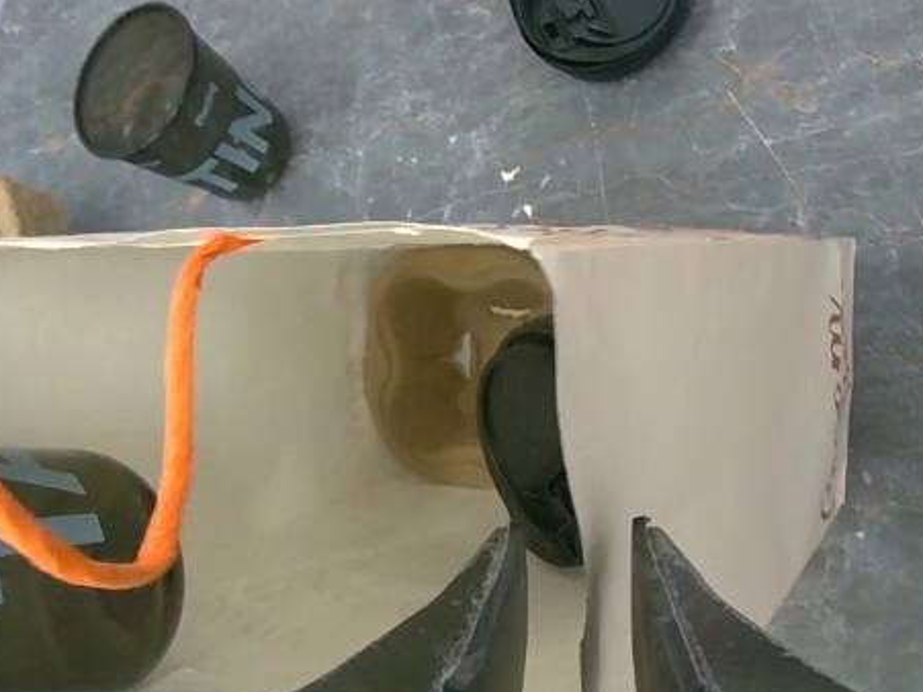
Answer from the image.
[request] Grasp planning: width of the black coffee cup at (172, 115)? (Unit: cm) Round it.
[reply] around 7cm
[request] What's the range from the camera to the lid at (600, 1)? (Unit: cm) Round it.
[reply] around 45cm
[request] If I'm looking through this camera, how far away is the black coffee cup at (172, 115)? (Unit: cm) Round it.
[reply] around 45cm
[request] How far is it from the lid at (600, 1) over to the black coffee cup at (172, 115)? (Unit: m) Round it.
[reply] around 0.23m
